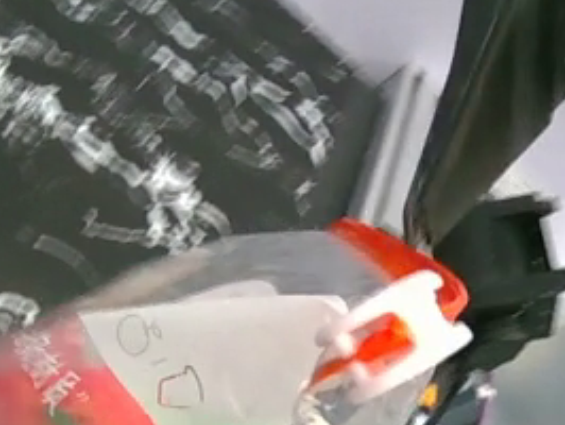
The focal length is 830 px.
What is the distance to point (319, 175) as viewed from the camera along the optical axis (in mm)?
622

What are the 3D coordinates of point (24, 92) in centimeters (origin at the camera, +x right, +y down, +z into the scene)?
(-14.4, -6.5, 49.0)

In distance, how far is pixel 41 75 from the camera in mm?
503

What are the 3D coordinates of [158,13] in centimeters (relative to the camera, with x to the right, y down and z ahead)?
(-8.3, -13.2, 59.4)

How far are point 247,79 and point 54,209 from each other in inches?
8.25

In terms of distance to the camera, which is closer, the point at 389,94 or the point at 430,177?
the point at 430,177

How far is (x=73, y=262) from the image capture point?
45.3 centimetres

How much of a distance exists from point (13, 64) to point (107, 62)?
0.064m

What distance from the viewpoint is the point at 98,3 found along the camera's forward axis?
1.850 ft

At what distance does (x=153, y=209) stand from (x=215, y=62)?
0.148 m

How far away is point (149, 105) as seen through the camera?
0.547 m

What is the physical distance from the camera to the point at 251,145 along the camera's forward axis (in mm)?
589

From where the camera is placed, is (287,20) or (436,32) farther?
(436,32)

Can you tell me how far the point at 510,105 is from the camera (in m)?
0.205

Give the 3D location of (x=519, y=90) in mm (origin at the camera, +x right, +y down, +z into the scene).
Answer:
(58, -30, 205)

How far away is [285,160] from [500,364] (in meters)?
0.217

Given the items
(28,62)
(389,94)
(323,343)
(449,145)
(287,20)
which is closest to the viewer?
(323,343)

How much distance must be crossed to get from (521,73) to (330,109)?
1.538 feet

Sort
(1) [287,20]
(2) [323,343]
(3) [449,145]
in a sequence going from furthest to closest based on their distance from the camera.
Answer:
(1) [287,20] → (3) [449,145] → (2) [323,343]

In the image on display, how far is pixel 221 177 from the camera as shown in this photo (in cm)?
55.5

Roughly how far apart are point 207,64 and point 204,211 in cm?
12.2

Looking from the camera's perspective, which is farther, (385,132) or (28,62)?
(385,132)

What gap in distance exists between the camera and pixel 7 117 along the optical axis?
474mm
